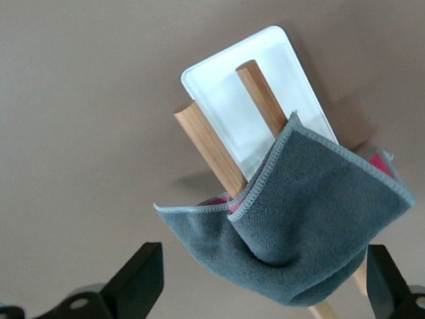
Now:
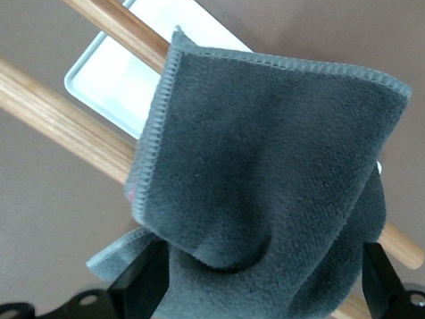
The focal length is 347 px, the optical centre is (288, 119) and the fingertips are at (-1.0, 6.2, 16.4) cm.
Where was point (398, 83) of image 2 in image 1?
[410, 196]
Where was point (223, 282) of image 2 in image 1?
[263, 270]
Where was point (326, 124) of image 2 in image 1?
[358, 207]
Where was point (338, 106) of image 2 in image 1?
[370, 199]
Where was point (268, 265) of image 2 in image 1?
[295, 274]
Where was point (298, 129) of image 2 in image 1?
[341, 201]
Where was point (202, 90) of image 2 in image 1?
[296, 159]
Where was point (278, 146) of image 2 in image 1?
[324, 205]
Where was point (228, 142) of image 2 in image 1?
[298, 193]
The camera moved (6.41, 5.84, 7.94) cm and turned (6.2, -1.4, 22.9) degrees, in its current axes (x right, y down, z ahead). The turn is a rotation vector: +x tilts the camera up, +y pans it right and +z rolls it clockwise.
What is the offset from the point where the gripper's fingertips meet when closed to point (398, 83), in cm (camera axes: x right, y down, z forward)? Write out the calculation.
Same point in image 1: (410, 196)
Lens distortion: small
Corrected for the turn = (410, 196) rotated by (-6.2, 1.4, -22.9) degrees = (451, 179)
Disparity in y = 179 - 83 = 96 px
Pixels from centre = 179 - 119 = 60 px
Depth = (focal length × move down - pixels from centre × move ahead) / disparity = (347 × 5.84 - 60 × 7.94) / 96 = (2026.48 - 476.4) / 96 = 1550.08 / 96 = 16.1 cm
Right of the camera = (x - centre x) × depth / focal length = (398 - 288) × 16.1 / 347 = 5.1 cm
Down from the camera = (y - centre y) × depth / focal length = (83 - 119) × 16.1 / 347 = -1.7 cm
Offset = (right, down, depth) - fingertips = (5.1, -1.7, 16.1) - (-1.0, 6.2, 16.4) = (6.1, -7.9, -0.3) cm
Between the fingers? no
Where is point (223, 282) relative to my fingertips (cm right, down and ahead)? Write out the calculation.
Same point in image 1: (263, 270)
Lens distortion: small
Corrected for the turn = (263, 270) rotated by (-6.2, 1.4, -22.9) degrees = (342, 312)
Disparity in x = 342 - 223 = 119 px
Pixels from centre = 342 - 288 = 54 px
Depth = (focal length × move right - pixels from centre × move ahead) / disparity = (347 × 6.41 - 54 × 7.94) / 119 = (2224.27 - 428.76) / 119 = 1795.51 / 119 = 15.1 cm
Right of the camera = (x - centre x) × depth / focal length = (223 - 288) × 15.1 / 347 = -2.8 cm
Down from the camera = (y - centre y) × depth / focal length = (282 - 119) × 15.1 / 347 = 7.1 cm
Offset = (right, down, depth) - fingertips = (-2.8, 7.1, 15.1) - (-1.0, 6.2, 16.4) = (-1.8, 0.9, -1.3) cm
Between the fingers? yes
